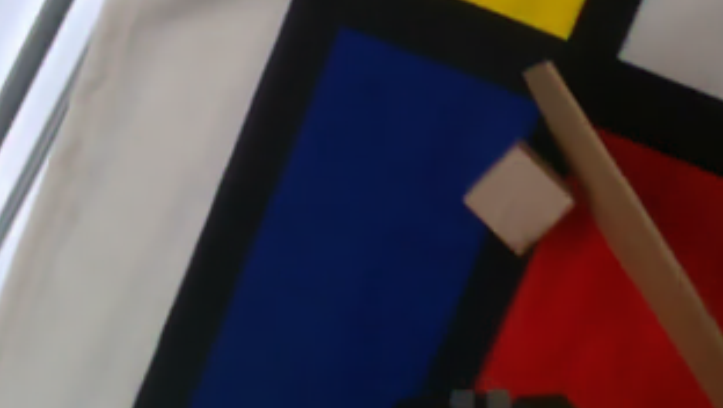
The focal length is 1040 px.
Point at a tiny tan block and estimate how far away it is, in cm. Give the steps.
Pixel: (522, 198)
Endpoints: (489, 168), (550, 229)
Apparent size = sqrt((550 - 489)**2 + (229 - 168)**2) = 86 px
Real size ~ 3.1 cm
Depth = focal length * real size / apparent size = 1040 * 3.1 / 86 = 37.5 cm
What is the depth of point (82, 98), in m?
0.405
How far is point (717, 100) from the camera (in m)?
0.392
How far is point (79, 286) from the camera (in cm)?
41.3
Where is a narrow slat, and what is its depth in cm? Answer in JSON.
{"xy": [652, 258], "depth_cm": 33.5}
